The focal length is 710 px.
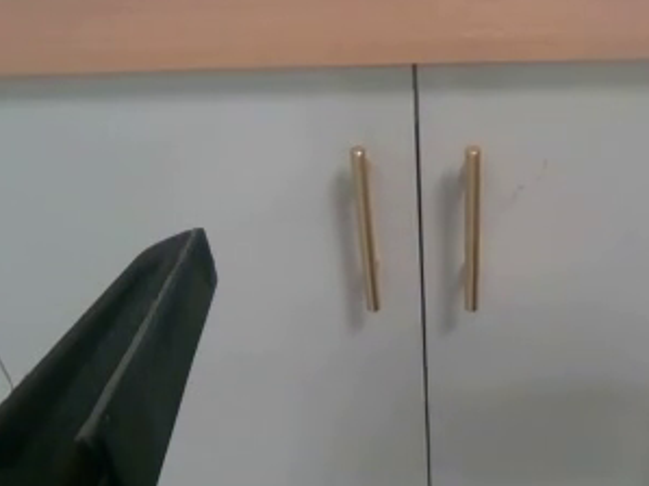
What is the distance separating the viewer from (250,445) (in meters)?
0.755

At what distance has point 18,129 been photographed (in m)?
0.546

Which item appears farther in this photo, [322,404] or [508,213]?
[322,404]

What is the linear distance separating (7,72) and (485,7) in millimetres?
335

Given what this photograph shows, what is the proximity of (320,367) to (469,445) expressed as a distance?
19.4 cm

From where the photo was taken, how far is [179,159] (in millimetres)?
547

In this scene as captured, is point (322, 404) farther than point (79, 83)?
Yes

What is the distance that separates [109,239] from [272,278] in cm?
13.3

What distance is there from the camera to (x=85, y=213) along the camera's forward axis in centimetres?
58.8

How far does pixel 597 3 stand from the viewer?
0.514 meters

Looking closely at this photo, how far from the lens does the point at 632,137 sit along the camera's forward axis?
0.496m

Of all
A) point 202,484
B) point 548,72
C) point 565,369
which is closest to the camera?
point 548,72

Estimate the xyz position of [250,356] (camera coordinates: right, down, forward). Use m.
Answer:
(-0.067, 0.107, 0.672)

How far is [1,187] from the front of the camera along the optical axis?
580mm

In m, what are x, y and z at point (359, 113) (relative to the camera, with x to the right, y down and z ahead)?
(0.026, -0.091, 0.508)

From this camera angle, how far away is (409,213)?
558 mm

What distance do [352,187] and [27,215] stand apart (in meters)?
0.261

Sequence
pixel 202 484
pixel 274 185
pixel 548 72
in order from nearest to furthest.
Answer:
pixel 548 72 < pixel 274 185 < pixel 202 484

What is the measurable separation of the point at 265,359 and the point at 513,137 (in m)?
0.313

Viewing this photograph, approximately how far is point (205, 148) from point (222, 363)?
0.231 meters

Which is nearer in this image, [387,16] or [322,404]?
[387,16]

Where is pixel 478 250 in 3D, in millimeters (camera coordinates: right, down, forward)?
(119, 6, 538)

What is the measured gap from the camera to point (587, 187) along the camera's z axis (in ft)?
1.724
